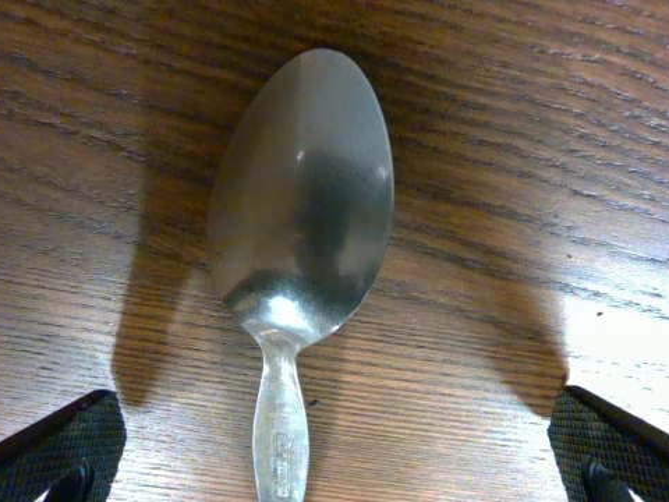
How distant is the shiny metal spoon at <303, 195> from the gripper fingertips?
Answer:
5.2 cm
